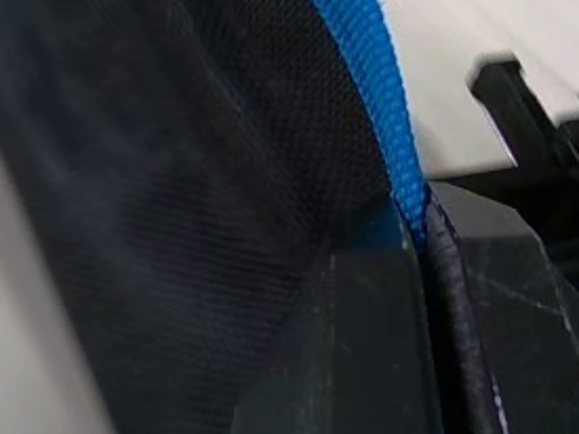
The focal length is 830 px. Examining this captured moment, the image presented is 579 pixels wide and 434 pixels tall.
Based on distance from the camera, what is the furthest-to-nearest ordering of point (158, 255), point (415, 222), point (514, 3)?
point (514, 3)
point (158, 255)
point (415, 222)

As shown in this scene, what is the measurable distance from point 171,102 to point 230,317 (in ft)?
0.110

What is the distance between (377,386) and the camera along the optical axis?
0.064 meters

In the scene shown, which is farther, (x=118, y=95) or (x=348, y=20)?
(x=118, y=95)

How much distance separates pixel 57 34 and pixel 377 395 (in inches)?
4.25

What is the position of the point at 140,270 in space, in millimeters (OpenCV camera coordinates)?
(-23, 8, 131)

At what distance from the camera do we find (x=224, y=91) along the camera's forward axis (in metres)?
0.112

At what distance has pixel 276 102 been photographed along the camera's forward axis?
104 mm

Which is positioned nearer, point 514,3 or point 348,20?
point 348,20

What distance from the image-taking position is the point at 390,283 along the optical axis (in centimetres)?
7.3

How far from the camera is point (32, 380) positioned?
0.150 m

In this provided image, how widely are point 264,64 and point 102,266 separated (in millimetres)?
52

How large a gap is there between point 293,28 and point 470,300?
0.045m

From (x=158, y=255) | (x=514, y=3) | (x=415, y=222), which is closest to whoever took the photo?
(x=415, y=222)

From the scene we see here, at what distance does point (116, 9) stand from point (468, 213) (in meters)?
0.077

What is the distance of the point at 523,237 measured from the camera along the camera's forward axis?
0.249ft

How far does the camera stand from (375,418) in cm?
6.2

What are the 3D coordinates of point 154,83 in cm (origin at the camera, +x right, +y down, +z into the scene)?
(-2.1, -2.1, 12.8)

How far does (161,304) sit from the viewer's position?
127mm

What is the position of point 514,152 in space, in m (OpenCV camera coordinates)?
(0.051, -0.015, 0.185)

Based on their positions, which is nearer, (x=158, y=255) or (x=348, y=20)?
(x=348, y=20)

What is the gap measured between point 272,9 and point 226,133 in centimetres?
2.0

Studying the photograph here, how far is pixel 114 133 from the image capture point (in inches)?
5.40
